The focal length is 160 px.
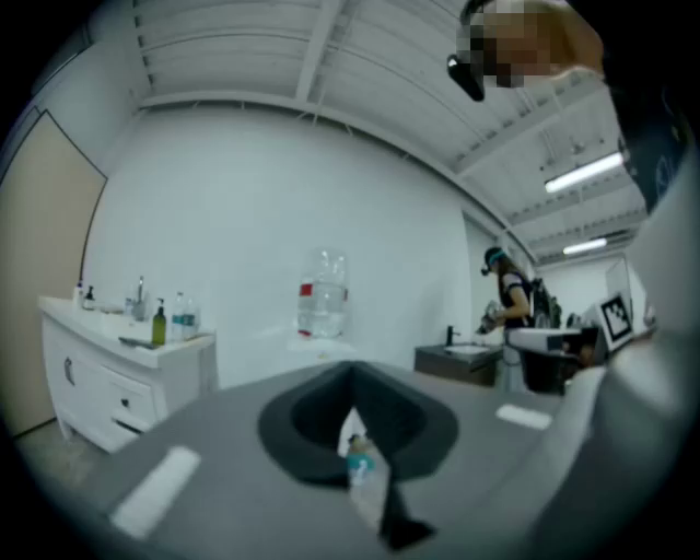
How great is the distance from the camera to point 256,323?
84.1 centimetres

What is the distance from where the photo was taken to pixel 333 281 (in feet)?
2.433

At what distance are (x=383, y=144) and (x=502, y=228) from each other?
283.8 cm

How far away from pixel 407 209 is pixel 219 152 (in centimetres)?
169.2

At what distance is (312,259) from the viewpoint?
756 mm

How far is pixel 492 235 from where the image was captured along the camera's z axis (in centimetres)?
267.4

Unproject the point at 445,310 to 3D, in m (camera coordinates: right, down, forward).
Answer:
(0.892, 0.297, 1.428)

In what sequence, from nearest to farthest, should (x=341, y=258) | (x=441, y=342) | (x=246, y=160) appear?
(x=341, y=258), (x=246, y=160), (x=441, y=342)

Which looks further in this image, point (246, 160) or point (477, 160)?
point (477, 160)

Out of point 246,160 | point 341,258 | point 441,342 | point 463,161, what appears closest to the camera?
point 341,258

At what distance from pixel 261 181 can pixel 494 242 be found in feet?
12.910

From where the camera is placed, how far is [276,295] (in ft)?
2.993

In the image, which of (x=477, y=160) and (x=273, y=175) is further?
(x=477, y=160)

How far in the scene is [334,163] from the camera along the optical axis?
1.246 metres

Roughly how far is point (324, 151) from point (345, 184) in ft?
1.295

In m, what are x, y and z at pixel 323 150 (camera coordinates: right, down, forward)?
(-0.250, -1.136, 1.231)

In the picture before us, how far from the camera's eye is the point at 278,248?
0.966 metres

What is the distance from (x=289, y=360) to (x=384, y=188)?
1.565 metres

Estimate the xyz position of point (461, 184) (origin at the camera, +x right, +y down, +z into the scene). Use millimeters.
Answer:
(1461, -1266, 1791)

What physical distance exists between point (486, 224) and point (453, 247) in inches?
64.24

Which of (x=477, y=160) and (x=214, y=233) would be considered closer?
(x=214, y=233)

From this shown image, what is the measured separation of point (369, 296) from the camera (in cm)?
114.7

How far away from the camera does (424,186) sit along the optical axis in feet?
5.471
